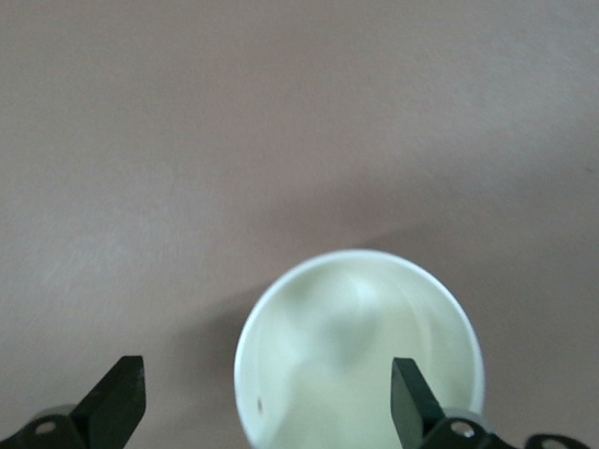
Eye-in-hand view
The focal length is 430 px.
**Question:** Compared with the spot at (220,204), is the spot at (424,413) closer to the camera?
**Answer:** yes

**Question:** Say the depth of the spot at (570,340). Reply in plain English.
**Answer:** It's about 0.220 meters away.

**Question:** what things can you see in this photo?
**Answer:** there's a round white cup or bowl-like container, two gripper fingers, and a plain surface underneath.

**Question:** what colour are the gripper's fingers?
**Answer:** the gripper's fingers are black.

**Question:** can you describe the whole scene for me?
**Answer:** the camera looks down at a plain greyish-brown surface with a pale, round, open container near the bottom of the view. two dark gripper fingers reach in from the lower edge, and the right one overlaps the container. soft shadows spread out around it.

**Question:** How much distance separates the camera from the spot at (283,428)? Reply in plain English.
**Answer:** The spot at (283,428) sits about 0.186 meters away.

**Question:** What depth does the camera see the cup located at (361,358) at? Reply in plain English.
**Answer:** Approximately 0.211 meters.

